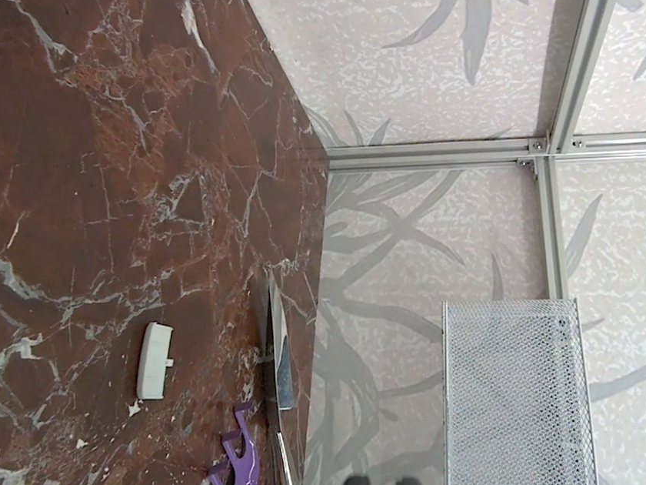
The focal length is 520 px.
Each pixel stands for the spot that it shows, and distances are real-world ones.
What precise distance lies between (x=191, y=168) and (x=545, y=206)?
22.15 inches

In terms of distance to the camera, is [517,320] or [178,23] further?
[517,320]

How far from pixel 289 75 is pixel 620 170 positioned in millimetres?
546

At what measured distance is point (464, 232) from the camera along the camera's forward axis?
83.2cm

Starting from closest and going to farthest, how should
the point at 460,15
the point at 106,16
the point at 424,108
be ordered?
the point at 106,16 → the point at 460,15 → the point at 424,108

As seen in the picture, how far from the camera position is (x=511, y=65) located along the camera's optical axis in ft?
2.215

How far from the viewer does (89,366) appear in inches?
13.53

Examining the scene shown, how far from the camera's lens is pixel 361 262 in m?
0.863

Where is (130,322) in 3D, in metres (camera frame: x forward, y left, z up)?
(0.379, 0.128, -0.050)

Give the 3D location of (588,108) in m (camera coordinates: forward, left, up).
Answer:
(0.733, -0.407, 0.190)

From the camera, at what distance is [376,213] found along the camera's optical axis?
2.892 ft

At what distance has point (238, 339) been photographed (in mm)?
538

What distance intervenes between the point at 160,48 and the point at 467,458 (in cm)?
58.3

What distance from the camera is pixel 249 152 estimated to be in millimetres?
569

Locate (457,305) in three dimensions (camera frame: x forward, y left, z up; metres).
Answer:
(0.726, -0.196, -0.083)

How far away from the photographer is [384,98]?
30.36 inches

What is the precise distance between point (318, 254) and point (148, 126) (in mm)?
443

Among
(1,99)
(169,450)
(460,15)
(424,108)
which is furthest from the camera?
(424,108)

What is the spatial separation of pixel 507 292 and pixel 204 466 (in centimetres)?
51.0

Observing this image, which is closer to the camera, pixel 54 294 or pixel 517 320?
pixel 54 294

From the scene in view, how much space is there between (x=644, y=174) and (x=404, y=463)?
56.4cm

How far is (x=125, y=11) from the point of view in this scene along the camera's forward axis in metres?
0.372
